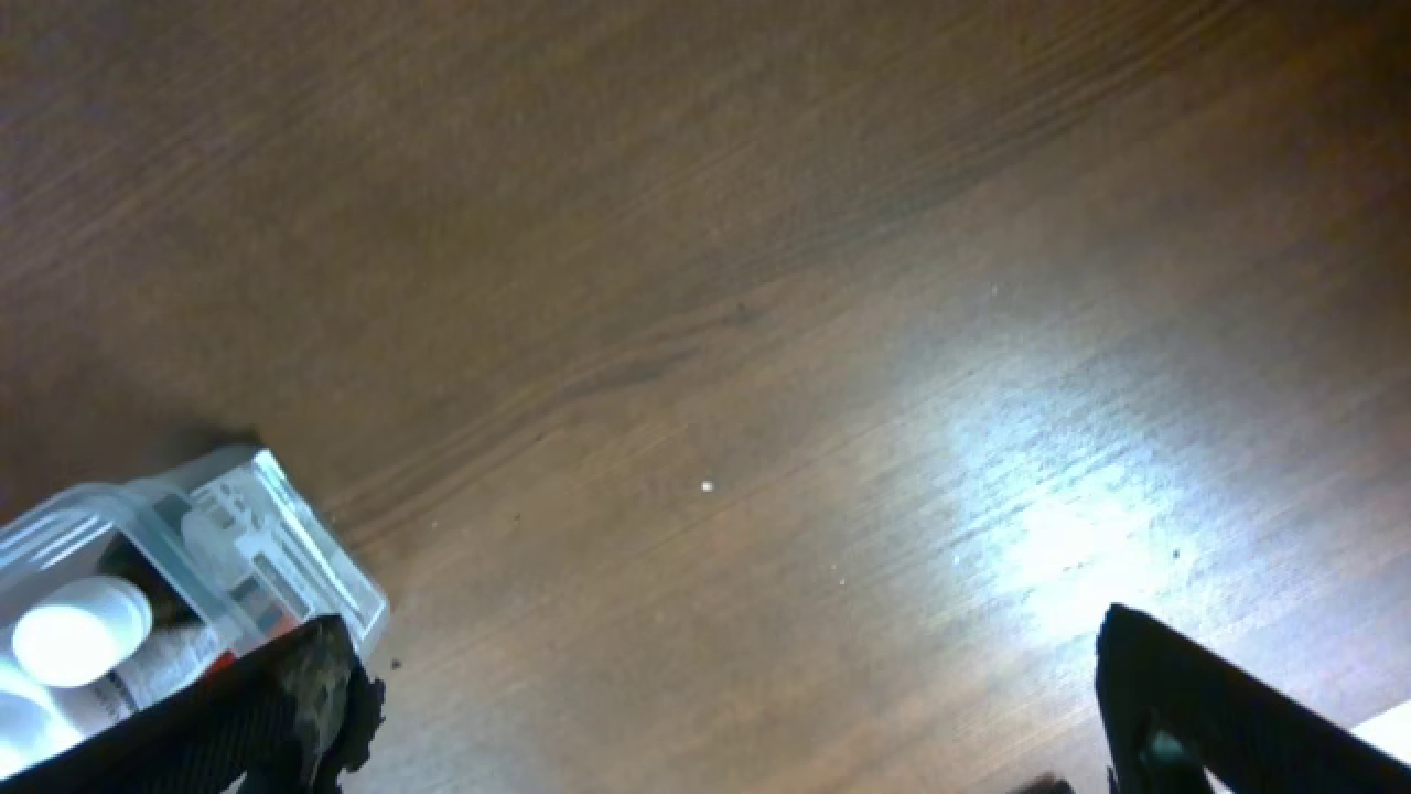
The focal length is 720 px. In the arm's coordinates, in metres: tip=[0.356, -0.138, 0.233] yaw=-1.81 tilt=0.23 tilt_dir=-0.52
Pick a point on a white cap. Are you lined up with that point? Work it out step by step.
White cap: pixel (80, 629)
Going straight down, the gripper lands at: (668, 360)
Gap right in the image ≈ -0.187 m
Gap up in the image ≈ -0.067 m
Image right, in the arm's axes = (cos(yaw), sin(yaw)) = (cos(-1.81), sin(-1.81)) = (-0.237, -0.972)
Image up, in the arm's axes = (-sin(yaw), cos(yaw)) = (0.972, -0.237)
Move = gap right * image right + gap up * image up = -0.187 * (-0.237, -0.972) + (-0.067) * (0.972, -0.237) = (-0.021, 0.198) m
Goal = tip + move = (0.356, -0.138) + (-0.021, 0.198) = (0.335, 0.060) m
Distance to move = sqrt((-0.021)^2 + 0.198^2) = 0.199 m
Lined up (within 0.02 m)? 0.199 >= 0.02, so no
